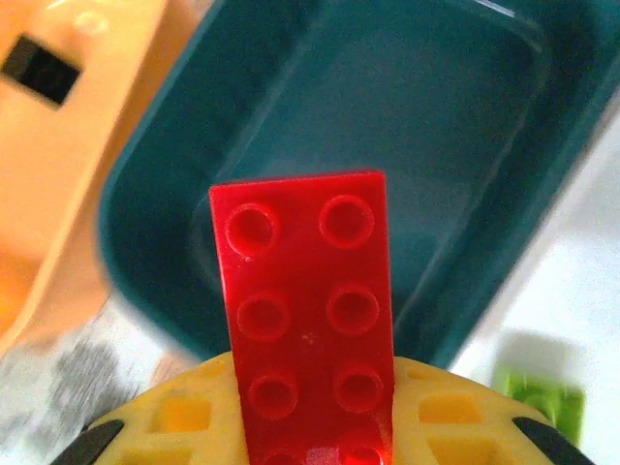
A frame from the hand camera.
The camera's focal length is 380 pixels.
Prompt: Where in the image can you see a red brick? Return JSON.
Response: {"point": [305, 310]}

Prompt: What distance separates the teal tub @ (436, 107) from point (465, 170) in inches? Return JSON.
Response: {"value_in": 1.6}

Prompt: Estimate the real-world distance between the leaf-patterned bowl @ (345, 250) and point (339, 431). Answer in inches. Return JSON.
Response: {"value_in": null}

